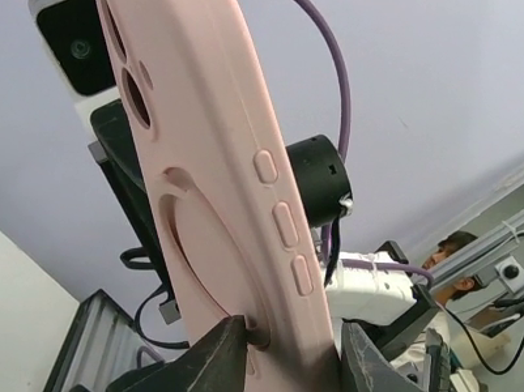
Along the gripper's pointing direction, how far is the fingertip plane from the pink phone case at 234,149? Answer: Approx. 13 millimetres
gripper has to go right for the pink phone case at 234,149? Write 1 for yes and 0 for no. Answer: 0
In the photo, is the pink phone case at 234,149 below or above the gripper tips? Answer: Above
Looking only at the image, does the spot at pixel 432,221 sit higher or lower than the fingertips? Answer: Higher
